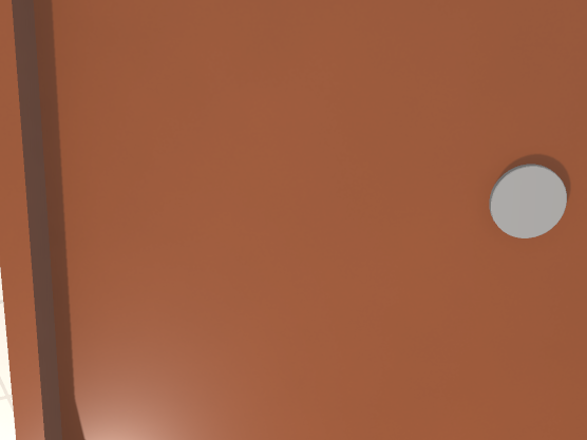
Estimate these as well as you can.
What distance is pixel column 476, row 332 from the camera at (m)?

0.19 metres.

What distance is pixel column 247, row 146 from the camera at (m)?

0.17 metres.

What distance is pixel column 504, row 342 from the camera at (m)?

0.19 metres.

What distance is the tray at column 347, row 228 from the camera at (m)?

0.18 metres.

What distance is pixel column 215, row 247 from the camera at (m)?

0.18 metres.

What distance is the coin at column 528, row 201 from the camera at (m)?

0.18 metres.

